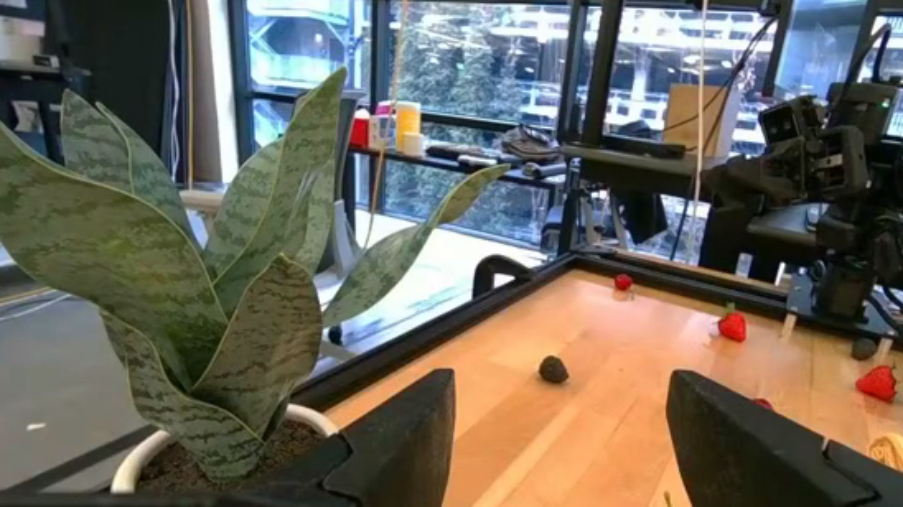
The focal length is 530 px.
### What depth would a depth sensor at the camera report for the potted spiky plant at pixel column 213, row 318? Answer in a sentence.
As far as I can tell, the potted spiky plant at pixel column 213, row 318 is 0.184 metres from the camera.

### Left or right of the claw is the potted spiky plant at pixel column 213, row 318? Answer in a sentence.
With the gripper as reference, the potted spiky plant at pixel column 213, row 318 sits to the left.

